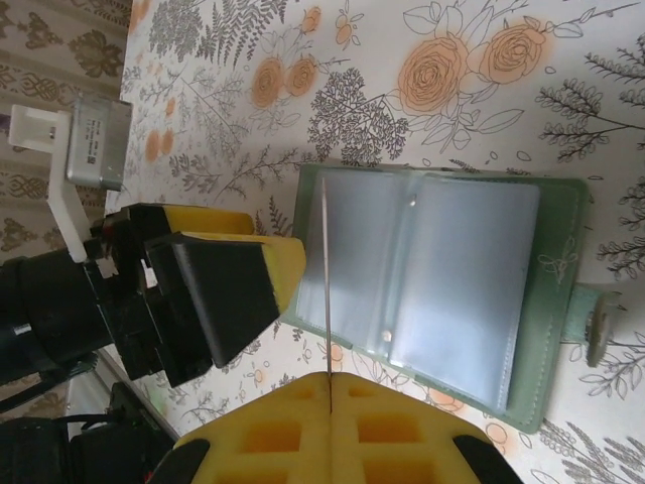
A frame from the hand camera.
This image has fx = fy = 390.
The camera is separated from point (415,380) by 19.9 centimetres.
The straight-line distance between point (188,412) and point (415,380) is 24.6 centimetres.
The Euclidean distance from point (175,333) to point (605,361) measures 17.0 centimetres.
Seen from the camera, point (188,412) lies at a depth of 35.6 centimetres.
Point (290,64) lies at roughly 28.8 centimetres from the camera.
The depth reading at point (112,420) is 40.4 centimetres.
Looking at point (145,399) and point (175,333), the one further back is point (145,399).
